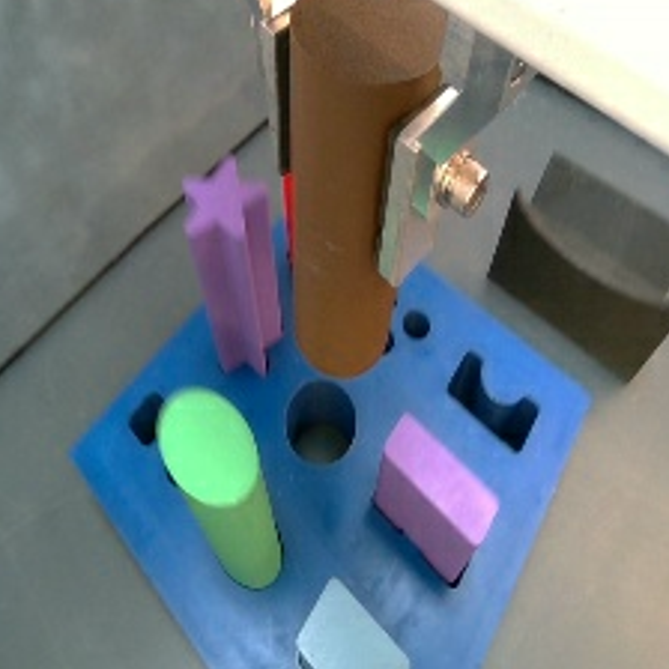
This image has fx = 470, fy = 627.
1. If motion from the green cylinder at (x=219, y=482)'s position to the purple block at (x=437, y=494)'s position continued one more equal step, would it end up to the left or right of the purple block at (x=437, y=494)?
Right.
2. Listing them right to left as the camera sees them, which should I name first, the purple block at (x=437, y=494) or the purple star peg at (x=228, y=261)?
The purple block.
3. Which half of the photo would you search to find the part of the board at (x=123, y=452), left or right?
Left.
4. Which side of the image has the green cylinder at (x=219, y=482) in it, left or right?
Left.
